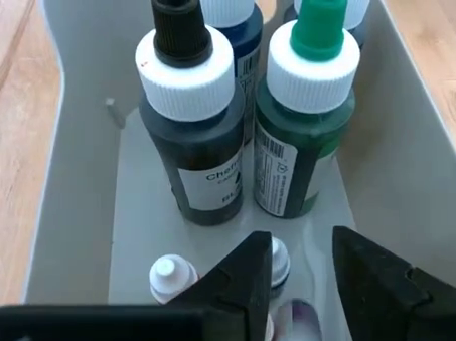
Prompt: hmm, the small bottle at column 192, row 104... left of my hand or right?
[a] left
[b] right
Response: a

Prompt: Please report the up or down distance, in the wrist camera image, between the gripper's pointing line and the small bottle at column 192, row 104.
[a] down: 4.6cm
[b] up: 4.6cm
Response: b

